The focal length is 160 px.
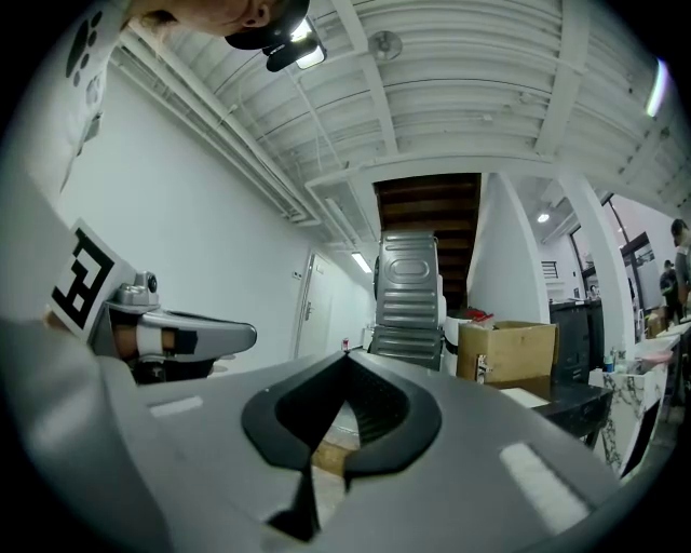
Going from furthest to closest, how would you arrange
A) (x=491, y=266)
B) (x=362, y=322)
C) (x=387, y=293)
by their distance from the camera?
1. (x=362, y=322)
2. (x=491, y=266)
3. (x=387, y=293)

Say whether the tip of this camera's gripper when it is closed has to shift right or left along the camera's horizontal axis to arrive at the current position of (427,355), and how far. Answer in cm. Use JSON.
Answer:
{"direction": "right", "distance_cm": 55.1}

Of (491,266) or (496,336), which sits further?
(491,266)

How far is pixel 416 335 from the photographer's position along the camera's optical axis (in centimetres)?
106.9

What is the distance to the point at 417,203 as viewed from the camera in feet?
5.986

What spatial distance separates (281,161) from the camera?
165.3cm

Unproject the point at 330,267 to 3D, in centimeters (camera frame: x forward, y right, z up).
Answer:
(338.4, -37.1, 11.9)

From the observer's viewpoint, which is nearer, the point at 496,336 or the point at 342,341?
the point at 496,336

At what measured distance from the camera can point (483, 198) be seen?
1503 millimetres

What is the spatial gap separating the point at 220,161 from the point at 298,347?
2.650 m

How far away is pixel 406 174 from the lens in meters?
1.456

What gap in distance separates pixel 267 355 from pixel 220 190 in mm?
2014

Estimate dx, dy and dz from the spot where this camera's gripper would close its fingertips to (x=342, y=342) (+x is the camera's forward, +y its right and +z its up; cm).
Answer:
(373.0, -13.8, -167.6)

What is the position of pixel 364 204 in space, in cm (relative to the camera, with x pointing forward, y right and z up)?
(200.5, 20.2, 88.2)

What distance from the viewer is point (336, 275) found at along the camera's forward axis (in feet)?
11.865

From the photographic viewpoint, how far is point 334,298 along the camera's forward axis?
3.507m

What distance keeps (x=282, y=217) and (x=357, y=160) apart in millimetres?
1276

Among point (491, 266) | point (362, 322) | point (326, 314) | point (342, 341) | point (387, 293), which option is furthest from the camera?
point (362, 322)

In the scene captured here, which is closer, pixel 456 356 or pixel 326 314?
pixel 456 356

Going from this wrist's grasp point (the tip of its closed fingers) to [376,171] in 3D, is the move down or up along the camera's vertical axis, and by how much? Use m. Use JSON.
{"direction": "up", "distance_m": 1.079}

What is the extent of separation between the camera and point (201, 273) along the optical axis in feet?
3.899

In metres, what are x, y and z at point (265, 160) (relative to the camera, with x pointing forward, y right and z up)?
(1.309, -0.820, 1.106)

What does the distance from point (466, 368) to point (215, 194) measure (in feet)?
8.481

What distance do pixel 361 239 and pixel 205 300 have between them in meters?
2.451

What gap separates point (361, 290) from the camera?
508.4 centimetres

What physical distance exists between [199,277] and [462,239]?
9.885 ft

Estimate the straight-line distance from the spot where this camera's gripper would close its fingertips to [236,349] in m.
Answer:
0.102
